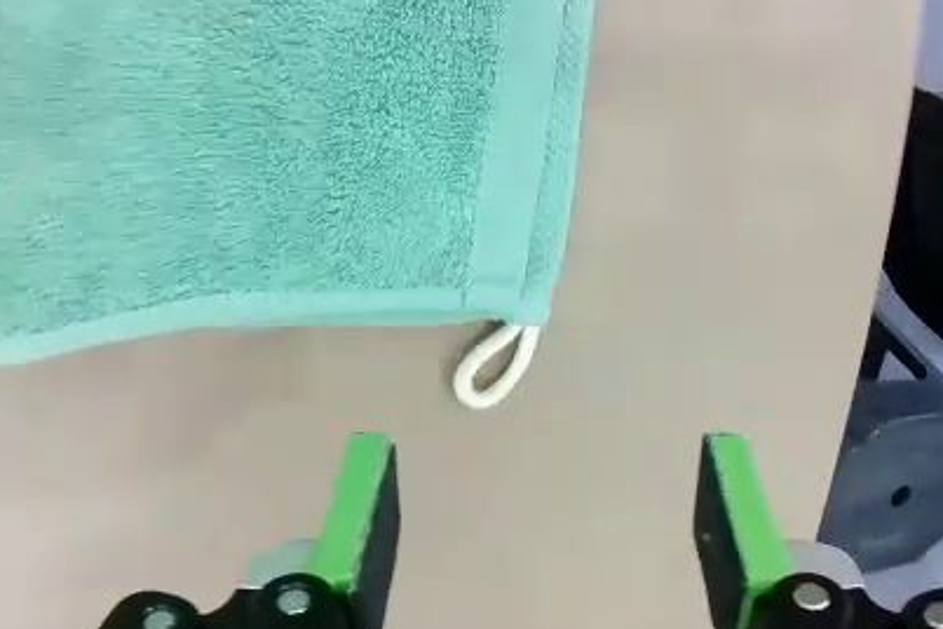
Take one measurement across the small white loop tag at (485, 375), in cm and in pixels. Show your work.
Real span ≈ 3.0 cm
Edges: (462, 404), (527, 326)
Span in pixels = sqrt((527 - 462)^2 + (404 - 326)^2) = 102 px
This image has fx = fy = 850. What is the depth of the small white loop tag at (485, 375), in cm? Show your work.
Distance from the camera = focal length * real span / span in pixels = 850 * 3.0 / 102 = 25.0 cm
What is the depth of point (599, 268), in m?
0.254
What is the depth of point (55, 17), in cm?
18.4
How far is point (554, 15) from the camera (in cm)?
22.0
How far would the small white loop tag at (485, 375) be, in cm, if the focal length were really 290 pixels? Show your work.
Distance from the camera = focal length * real span / span in pixels = 290 * 3.0 / 102 = 8.5 cm
